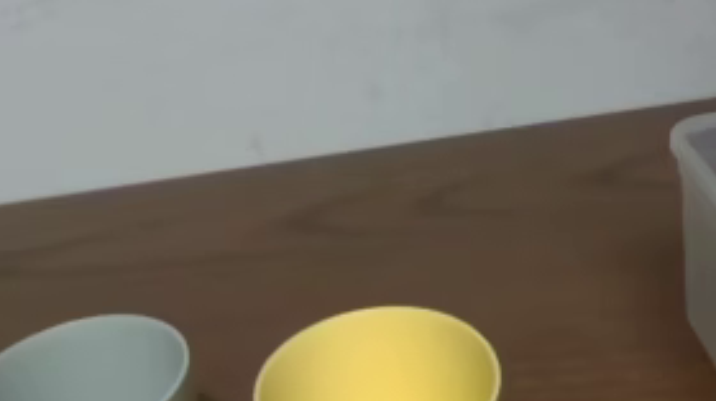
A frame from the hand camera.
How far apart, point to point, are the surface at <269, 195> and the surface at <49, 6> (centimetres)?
18.0 cm
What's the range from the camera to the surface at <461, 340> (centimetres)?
26.8 cm
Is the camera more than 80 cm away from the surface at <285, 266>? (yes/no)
no
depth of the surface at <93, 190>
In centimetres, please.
61.1 cm
